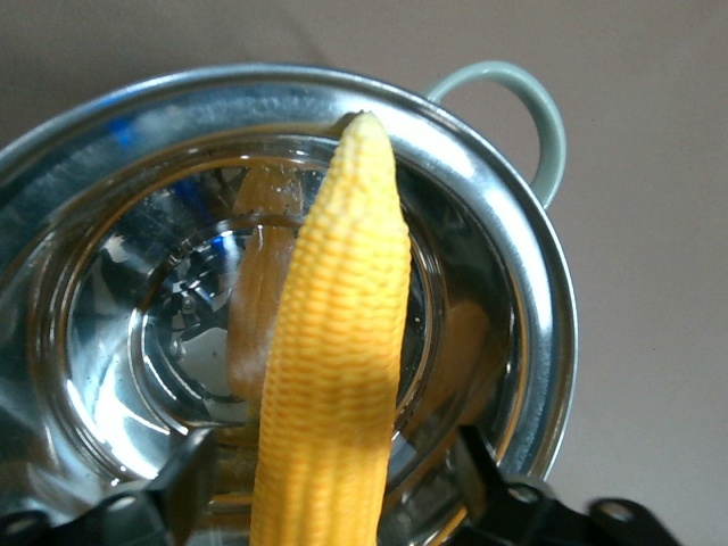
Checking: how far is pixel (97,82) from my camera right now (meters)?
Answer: Approx. 0.222 meters
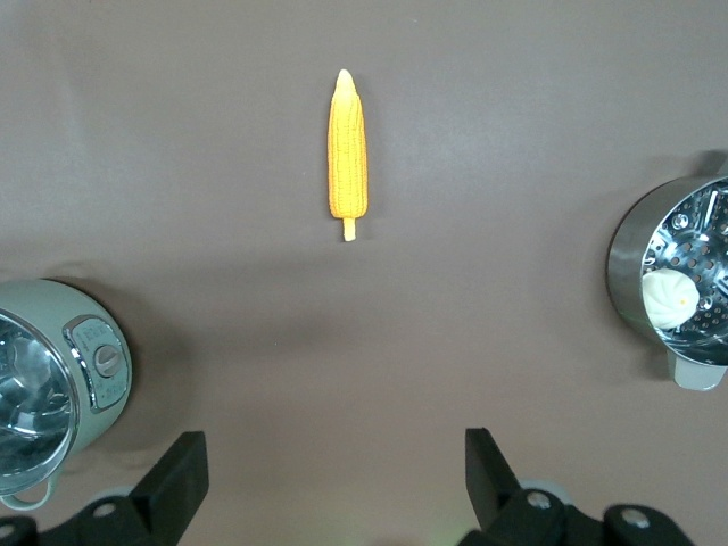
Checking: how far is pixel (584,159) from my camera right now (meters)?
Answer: Approx. 0.571 meters
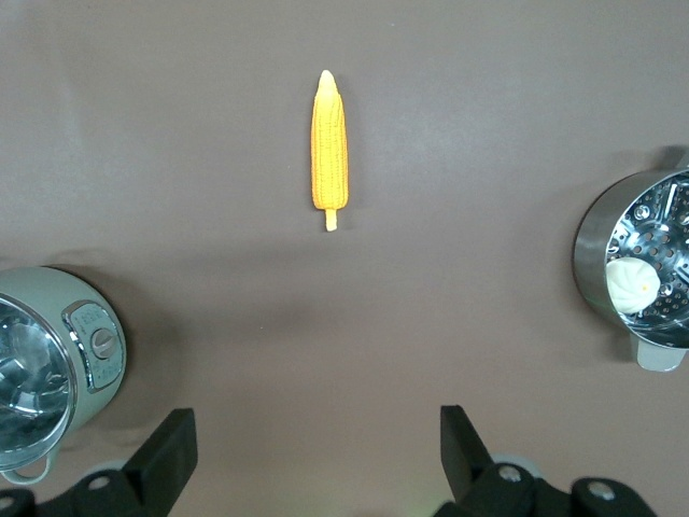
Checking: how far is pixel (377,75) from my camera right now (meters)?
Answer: Approx. 0.564 meters
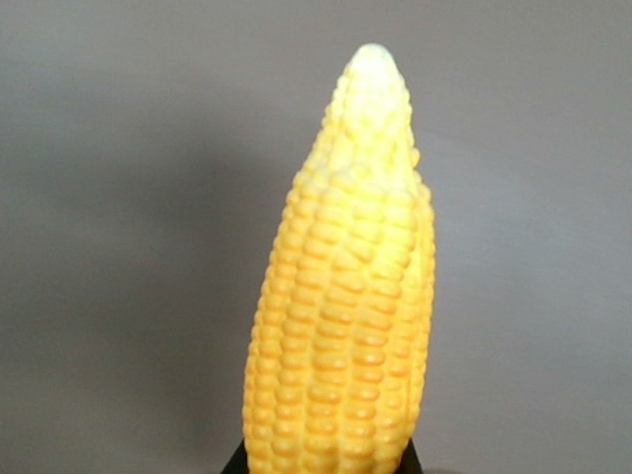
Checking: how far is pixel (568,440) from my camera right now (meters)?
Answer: Approx. 0.273 meters
